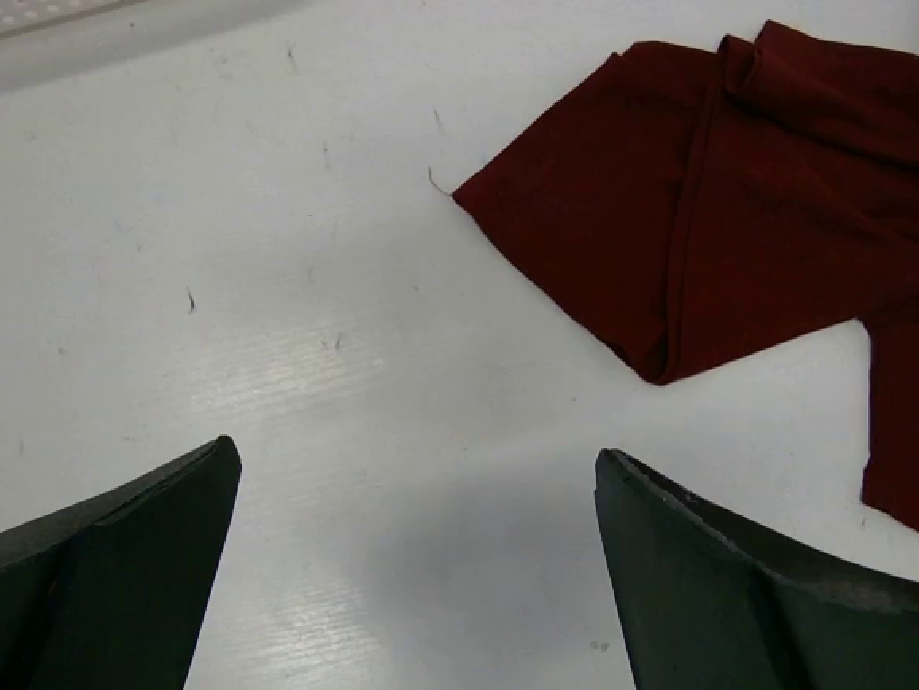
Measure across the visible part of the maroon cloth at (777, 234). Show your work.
Real size ≈ 20.9 cm
Endpoints: (701, 371), (881, 49)
Size in pixels = √((881 - 701)² + (371 - 49)²) = 369 px
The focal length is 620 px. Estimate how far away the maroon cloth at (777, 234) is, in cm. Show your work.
Depth = focal length · real size / size in pixels = 620 · 20.9 / 369 = 35.1 cm
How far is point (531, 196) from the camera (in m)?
0.342
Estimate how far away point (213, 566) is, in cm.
13.6
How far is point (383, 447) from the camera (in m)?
0.328
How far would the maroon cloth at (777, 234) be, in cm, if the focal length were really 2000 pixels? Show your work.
Depth = focal length · real size / size in pixels = 2000 · 20.9 / 369 = 113.3 cm
